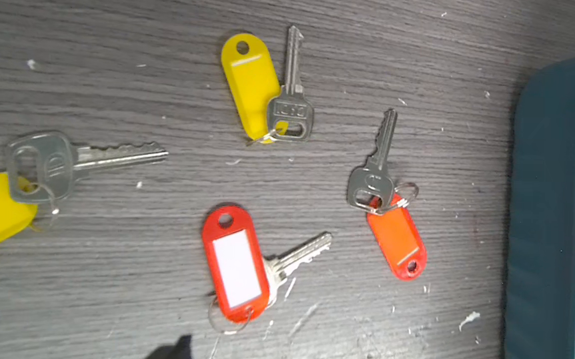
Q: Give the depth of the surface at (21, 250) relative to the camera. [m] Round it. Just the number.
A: 0.20
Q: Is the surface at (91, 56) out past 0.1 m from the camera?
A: yes
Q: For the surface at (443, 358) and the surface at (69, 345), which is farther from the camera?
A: surface at (443, 358)
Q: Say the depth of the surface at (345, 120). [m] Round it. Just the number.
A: 0.23
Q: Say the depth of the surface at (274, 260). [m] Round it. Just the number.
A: 0.22
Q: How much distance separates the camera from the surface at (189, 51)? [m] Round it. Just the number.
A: 0.21
